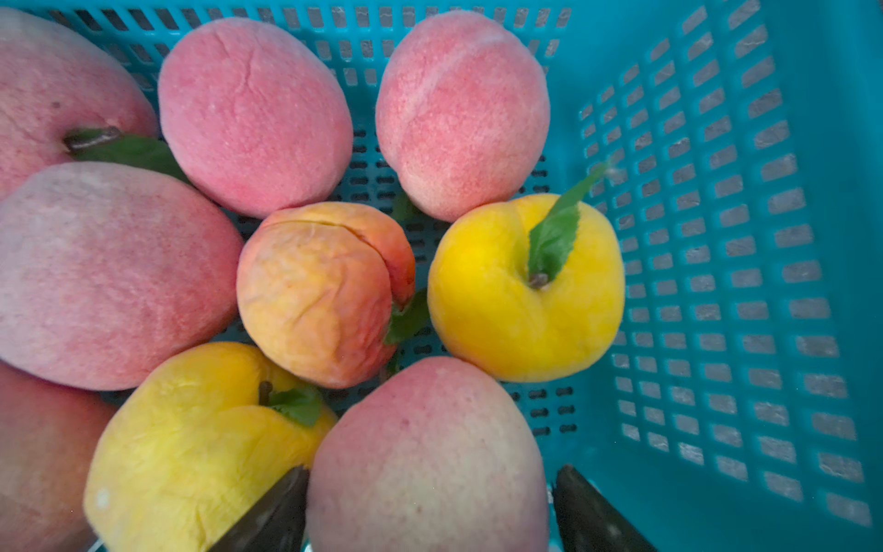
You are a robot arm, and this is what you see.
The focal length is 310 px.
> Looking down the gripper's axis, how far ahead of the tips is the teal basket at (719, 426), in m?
0.019m
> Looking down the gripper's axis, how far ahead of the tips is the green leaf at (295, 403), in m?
0.019m
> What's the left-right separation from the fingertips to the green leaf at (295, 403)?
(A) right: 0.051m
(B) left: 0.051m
B
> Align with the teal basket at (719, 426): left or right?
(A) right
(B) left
A
